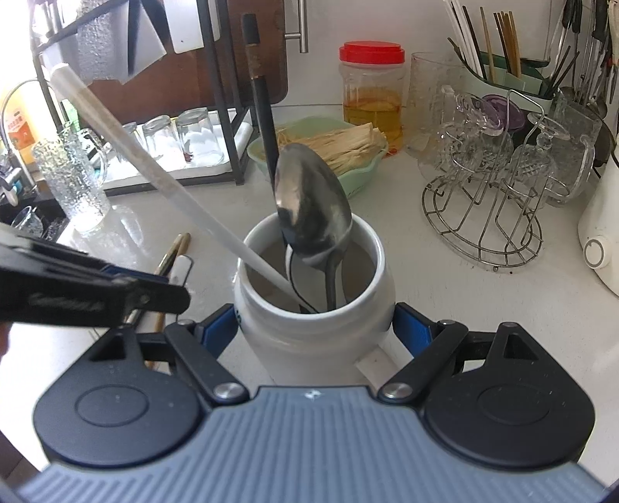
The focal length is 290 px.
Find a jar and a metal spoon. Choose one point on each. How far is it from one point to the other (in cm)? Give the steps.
Jar: at (370, 67), depth: about 32.2 cm
Metal spoon: at (314, 213), depth: about 10.7 cm
Difference across the image: about 22.7 cm
Depth difference = 32.2 - 10.7 = 21.5 cm
Distance = sqrt(difference across the image^2 + depth difference^2) = sqrt(22.7^2 + 21.5^2) = 31.3 cm
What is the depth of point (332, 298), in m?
0.125
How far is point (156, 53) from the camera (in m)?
0.263
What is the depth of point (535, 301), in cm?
22.7
